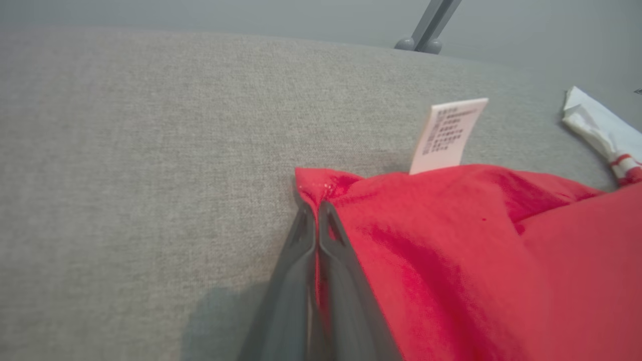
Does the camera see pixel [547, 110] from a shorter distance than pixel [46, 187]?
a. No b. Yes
a. No
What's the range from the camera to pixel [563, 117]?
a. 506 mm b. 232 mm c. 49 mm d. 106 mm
b. 232 mm
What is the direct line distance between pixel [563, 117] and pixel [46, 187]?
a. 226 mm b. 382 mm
b. 382 mm
